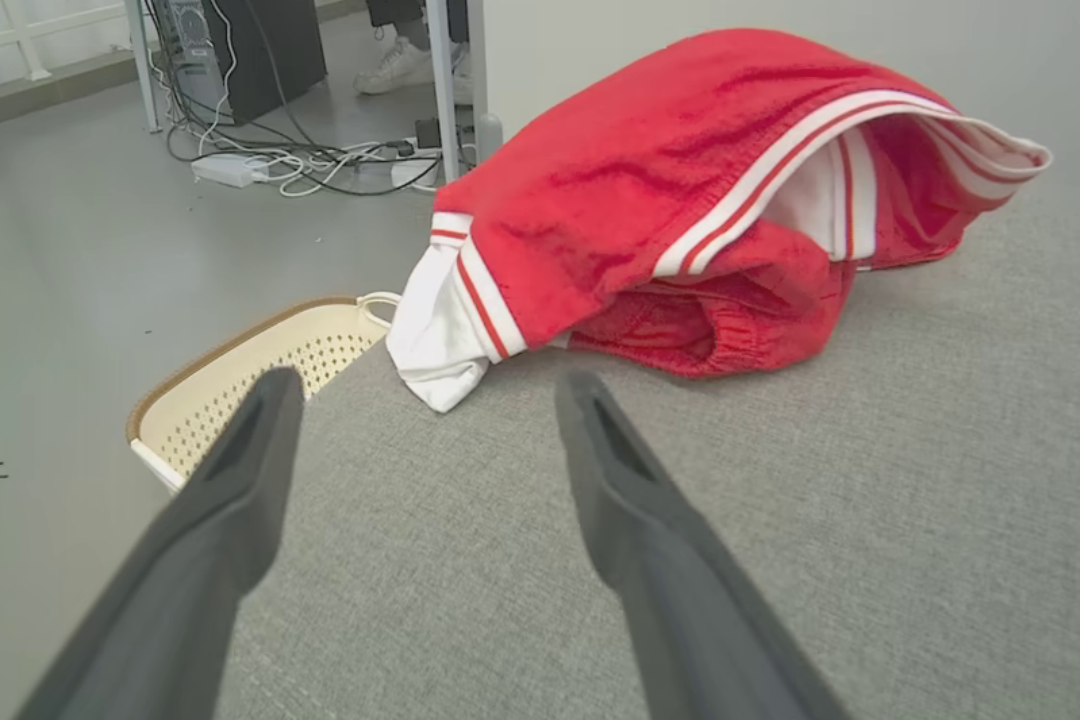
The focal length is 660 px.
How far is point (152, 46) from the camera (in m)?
1.555
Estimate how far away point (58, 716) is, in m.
0.056
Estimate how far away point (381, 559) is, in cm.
22.8
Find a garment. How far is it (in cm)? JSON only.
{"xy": [753, 170], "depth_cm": 23.4}
